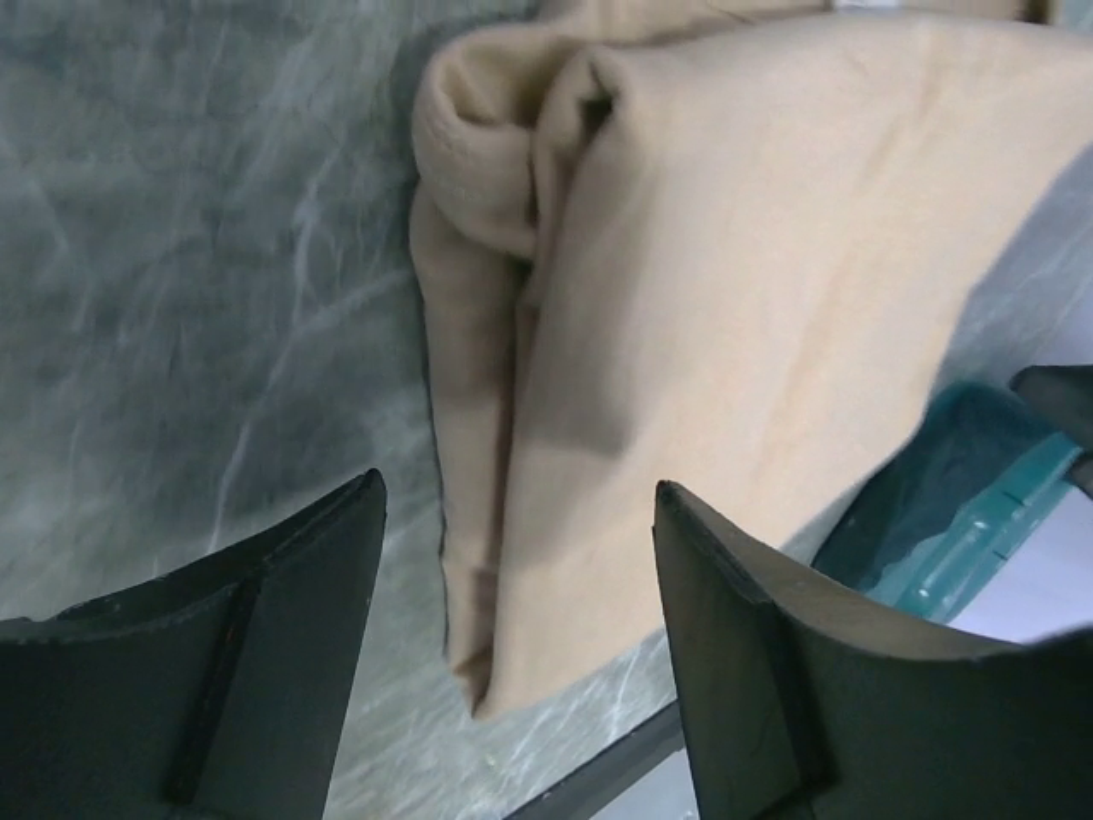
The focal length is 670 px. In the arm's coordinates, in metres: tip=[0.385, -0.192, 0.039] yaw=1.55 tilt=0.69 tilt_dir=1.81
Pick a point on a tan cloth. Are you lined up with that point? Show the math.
Tan cloth: pixel (701, 251)
Going straight down, the gripper lands at: (468, 444)
Offset right in the image ≈ 0.043 m
Offset up in the image ≈ 0.047 m
Image right, in the arm's axes = (cos(yaw), sin(yaw)) = (cos(1.55), sin(1.55)) = (0.021, 1.000)
Image up, in the arm's axes = (-sin(yaw), cos(yaw)) = (-1.000, 0.021)
Move = offset right · image right + offset up · image up = 0.043 · (0.021, 1.000) + 0.047 · (-1.000, 0.021) = (-0.046, 0.044) m
New position = tip + move = (0.385, -0.192) + (-0.046, 0.044) = (0.339, -0.148) m
Distance to move = √((-0.046)² + 0.044²) = 0.064 m
Lined up (within 0.02 m)? 0.064 ≥ 0.02, so no
